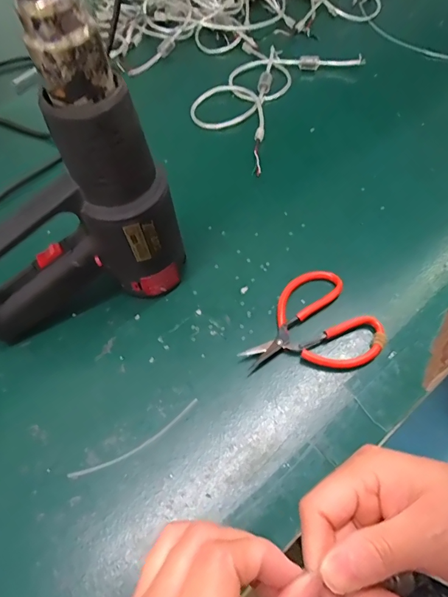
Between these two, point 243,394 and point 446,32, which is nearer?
point 243,394

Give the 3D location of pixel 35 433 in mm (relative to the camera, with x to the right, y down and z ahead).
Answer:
(-148, 105, 305)

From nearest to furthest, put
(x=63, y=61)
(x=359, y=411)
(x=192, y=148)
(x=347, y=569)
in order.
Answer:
(x=347, y=569), (x=63, y=61), (x=359, y=411), (x=192, y=148)

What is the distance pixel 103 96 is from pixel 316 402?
0.26 m

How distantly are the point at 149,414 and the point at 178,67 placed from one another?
0.51 metres

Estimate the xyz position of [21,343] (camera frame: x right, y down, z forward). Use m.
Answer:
(-0.179, 0.040, 0.347)

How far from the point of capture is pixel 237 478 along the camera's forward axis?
282 mm

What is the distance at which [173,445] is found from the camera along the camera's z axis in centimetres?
29.6

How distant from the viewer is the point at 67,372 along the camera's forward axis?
331mm

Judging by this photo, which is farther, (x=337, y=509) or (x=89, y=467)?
(x=89, y=467)

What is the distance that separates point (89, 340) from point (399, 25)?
0.63 m

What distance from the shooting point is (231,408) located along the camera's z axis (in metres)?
0.31

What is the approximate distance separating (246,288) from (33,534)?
0.25 m

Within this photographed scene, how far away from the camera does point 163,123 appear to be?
1.634 ft

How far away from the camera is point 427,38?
55.5 centimetres

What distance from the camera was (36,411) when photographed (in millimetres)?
314

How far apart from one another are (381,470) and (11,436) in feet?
0.89

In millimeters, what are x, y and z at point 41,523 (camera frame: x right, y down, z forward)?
(-128, 157, 274)

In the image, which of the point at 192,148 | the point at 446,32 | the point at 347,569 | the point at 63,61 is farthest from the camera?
the point at 446,32

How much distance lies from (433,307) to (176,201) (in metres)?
0.28

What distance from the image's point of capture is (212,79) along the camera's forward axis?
0.54m

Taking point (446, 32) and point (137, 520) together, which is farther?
point (446, 32)

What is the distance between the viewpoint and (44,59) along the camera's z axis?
0.20 metres
